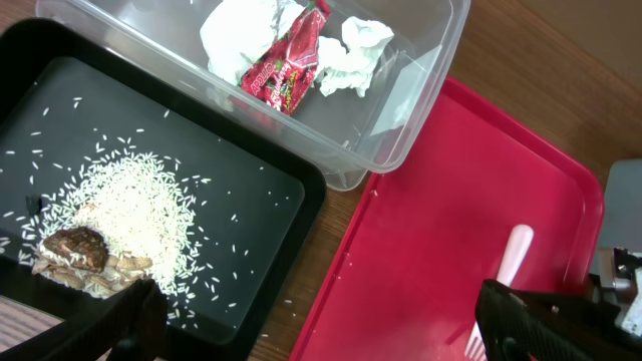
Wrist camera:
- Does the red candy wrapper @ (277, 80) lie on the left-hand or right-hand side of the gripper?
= left
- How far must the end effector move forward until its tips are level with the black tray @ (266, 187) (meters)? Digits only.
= 0.204
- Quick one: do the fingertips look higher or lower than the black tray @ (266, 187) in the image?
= lower
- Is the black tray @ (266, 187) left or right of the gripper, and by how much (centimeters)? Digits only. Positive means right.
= -5.2
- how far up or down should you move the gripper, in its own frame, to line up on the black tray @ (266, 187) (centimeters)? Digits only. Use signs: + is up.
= -6.8
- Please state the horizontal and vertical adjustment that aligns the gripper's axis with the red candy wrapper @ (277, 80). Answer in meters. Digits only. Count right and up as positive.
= (-0.041, 0.024)
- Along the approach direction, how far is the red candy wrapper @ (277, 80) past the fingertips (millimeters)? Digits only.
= 237
